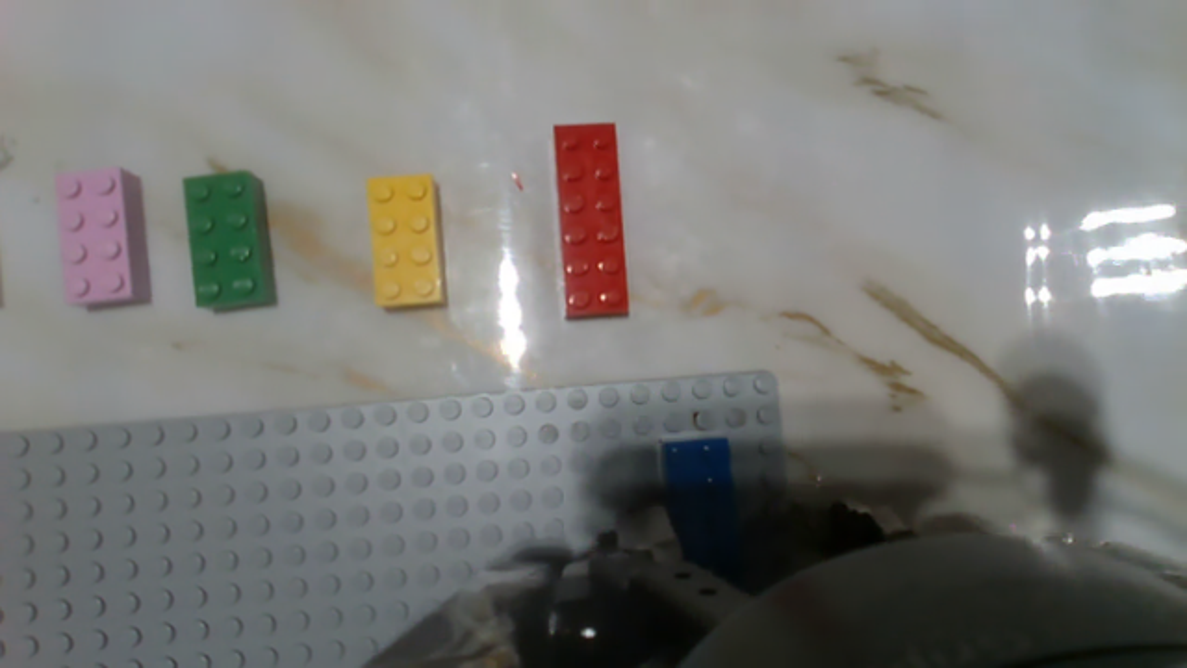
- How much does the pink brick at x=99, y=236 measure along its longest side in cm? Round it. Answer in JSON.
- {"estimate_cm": 3}
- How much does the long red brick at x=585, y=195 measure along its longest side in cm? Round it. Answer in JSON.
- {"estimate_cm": 5}
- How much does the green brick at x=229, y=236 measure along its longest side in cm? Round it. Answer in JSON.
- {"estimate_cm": 3}
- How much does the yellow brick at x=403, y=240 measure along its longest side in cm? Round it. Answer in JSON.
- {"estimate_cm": 3}
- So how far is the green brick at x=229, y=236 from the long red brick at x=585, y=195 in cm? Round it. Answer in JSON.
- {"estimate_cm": 9}
